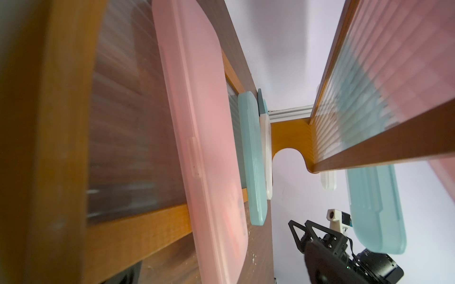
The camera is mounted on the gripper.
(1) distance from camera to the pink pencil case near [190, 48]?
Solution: 115 mm or so.
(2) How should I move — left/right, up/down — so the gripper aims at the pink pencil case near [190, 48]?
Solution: 27 mm to the left and 99 mm up to line up with the pink pencil case near [190, 48].
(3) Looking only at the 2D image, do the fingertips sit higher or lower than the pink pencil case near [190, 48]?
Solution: In the 2D image, the fingertips appear lower than the pink pencil case near [190, 48].
